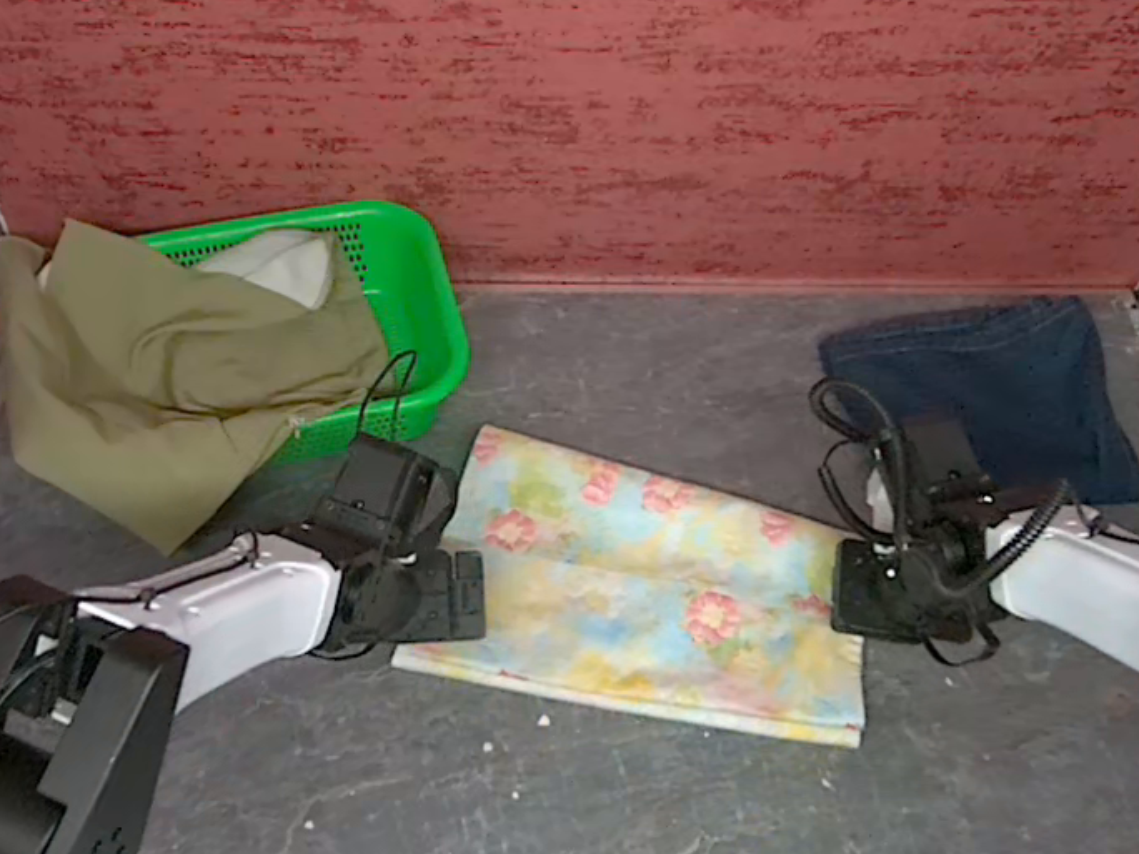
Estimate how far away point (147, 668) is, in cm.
49.6
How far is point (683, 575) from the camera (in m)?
1.008
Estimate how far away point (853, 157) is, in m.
1.140
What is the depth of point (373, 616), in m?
0.762
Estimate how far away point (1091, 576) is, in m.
0.626
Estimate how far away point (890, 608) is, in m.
0.867
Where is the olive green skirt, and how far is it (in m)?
(149, 385), 1.141 m
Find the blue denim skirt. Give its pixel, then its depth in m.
(1043, 398), 1.110 m
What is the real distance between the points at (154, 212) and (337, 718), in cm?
55.7
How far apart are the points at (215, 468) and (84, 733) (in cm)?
50.4
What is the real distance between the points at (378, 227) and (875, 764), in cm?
66.0
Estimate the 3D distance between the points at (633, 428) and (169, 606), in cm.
64.5
